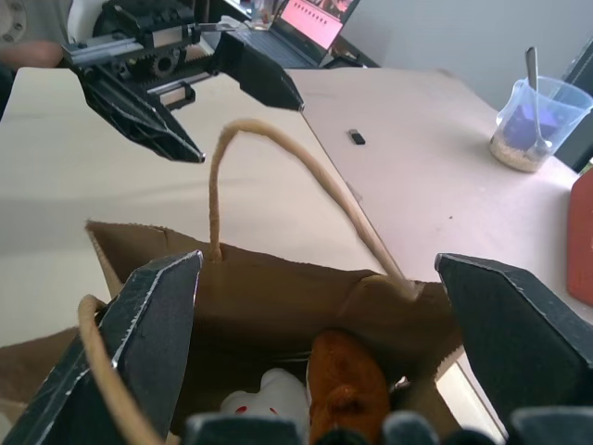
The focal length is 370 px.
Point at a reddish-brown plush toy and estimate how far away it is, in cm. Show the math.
Position in the image: (346, 382)
Edges: (309, 387), (386, 385)
Apparent size = sqrt((386 - 309)^2 + (387 - 385)^2) = 77 px
True size: about 4.2 cm
Distance from the camera = focal length * true size / apparent size = 370 * 4.2 / 77 = 20.2 cm
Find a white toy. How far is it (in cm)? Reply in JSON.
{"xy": [281, 398], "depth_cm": 20.7}
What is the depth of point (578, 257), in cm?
38.2
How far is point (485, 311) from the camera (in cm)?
8.0
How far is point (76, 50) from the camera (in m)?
0.162
